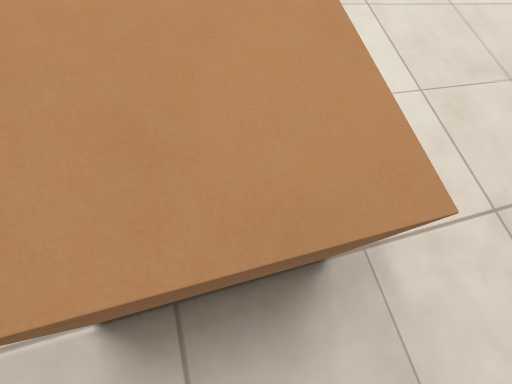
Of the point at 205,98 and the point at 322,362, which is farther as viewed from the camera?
the point at 322,362

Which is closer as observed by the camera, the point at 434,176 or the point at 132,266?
the point at 132,266

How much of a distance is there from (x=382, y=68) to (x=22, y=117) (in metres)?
1.002

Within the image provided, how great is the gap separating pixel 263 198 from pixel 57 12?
1.066 ft

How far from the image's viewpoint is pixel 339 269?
23.41 inches

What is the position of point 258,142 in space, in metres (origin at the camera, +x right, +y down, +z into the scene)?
(0.003, -0.053, 0.273)

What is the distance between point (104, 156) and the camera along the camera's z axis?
239 millimetres

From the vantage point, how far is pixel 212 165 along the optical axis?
25.4 cm

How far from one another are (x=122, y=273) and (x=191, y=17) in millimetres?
318

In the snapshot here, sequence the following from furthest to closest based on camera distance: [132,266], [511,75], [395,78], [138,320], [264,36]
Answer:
[511,75] → [395,78] → [138,320] → [264,36] → [132,266]

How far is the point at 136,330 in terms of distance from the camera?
48.5 centimetres

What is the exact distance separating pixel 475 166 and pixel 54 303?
103.8 centimetres

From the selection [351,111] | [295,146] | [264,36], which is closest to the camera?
[295,146]

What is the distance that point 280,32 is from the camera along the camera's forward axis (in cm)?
34.7

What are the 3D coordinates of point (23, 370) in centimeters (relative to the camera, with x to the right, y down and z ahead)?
(-39.9, 30.6, 43.6)

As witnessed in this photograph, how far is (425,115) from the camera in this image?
840 millimetres

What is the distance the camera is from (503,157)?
0.825 m

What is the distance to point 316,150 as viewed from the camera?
11.10 inches

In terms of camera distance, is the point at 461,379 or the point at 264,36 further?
the point at 461,379

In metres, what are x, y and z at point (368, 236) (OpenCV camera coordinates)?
(0.112, 0.044, 0.253)

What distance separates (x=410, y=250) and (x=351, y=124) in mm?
493

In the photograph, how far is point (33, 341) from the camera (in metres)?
0.453

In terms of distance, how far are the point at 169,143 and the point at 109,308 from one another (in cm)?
15.3
